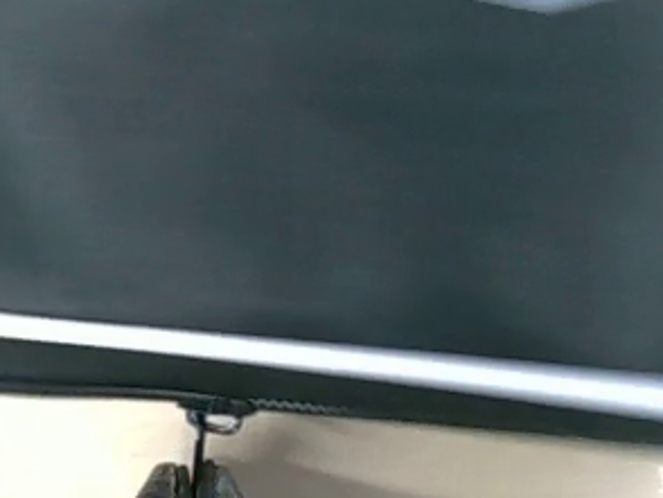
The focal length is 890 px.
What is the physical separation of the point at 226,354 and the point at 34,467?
5.2 cm

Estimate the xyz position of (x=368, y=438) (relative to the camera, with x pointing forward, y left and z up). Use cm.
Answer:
(14.5, -0.6, -3.1)

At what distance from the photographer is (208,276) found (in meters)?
0.136

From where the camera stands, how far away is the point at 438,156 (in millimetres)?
130

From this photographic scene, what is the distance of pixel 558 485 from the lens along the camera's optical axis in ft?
0.458

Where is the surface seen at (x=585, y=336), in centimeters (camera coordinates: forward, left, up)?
(12.9, -3.5, -1.3)

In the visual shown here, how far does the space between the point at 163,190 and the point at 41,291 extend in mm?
27

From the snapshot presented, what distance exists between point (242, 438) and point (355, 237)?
1.65 inches

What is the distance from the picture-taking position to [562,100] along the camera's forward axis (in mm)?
127

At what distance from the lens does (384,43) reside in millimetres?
130

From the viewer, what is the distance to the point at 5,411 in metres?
0.159

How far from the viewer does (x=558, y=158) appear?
0.128 meters

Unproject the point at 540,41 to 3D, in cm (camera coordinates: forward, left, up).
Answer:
(12.7, -2.7, 2.7)

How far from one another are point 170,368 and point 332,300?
0.028 m

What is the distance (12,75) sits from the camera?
0.141 m

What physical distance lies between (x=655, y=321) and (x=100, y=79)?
0.288 ft

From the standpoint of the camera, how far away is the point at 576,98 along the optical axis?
0.417 feet

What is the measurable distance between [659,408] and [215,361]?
6.4 centimetres
